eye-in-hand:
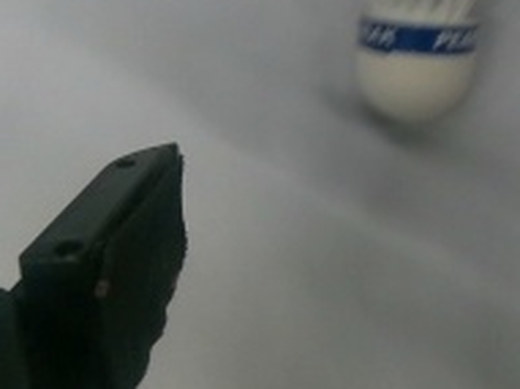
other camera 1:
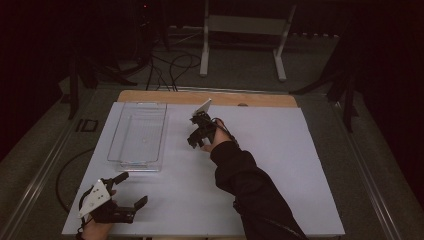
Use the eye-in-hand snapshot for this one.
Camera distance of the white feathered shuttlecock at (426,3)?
The depth is 0.113 m.
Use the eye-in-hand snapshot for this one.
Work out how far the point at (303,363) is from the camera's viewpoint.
About 0.153 m.
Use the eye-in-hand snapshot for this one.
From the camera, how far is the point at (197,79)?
Estimated at 0.149 m.
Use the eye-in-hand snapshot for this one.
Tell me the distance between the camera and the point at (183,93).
Looks like 0.150 m.
